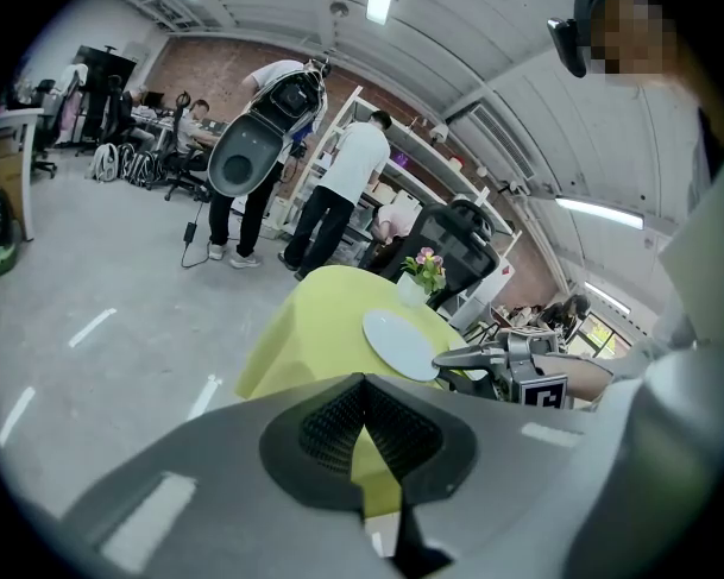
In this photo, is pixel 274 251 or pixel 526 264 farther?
pixel 526 264

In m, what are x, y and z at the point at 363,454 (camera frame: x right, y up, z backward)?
(0.001, -0.157, -0.135)

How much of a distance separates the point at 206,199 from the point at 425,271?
2590 millimetres

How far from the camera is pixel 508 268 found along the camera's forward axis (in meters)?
2.530

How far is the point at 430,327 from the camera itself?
43.1 centimetres

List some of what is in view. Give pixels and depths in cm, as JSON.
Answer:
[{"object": "large plate", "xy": [398, 344], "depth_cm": 27.4}, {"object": "office chair", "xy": [461, 245], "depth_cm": 75.6}, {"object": "table", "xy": [307, 334], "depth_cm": 20.2}]

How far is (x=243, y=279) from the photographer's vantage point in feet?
3.773

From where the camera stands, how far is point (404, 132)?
159.4cm

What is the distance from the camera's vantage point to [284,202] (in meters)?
1.971

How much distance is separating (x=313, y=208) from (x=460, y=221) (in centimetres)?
114.0

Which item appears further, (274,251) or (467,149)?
(467,149)

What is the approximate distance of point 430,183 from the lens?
232.4 cm

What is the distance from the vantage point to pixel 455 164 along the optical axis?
1830 mm

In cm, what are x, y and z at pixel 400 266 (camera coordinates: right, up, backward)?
(18.2, 10.9, -84.9)

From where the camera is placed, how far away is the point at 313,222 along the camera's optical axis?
144.0 cm

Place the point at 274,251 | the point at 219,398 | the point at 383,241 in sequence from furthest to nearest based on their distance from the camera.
1. the point at 274,251
2. the point at 383,241
3. the point at 219,398

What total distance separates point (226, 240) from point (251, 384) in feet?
4.503

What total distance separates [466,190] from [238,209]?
2.951 meters
